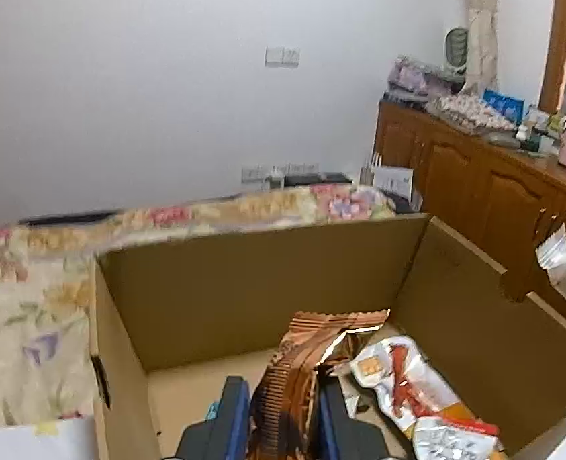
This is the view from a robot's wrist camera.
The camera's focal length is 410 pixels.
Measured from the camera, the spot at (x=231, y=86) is 1.9 metres away.
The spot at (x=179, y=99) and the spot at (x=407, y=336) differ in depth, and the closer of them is the spot at (x=407, y=336).
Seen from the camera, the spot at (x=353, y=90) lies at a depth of 2.1 metres.
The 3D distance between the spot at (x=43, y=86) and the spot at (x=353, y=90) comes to 1.5 metres.
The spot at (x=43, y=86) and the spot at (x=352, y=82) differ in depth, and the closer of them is the spot at (x=43, y=86).
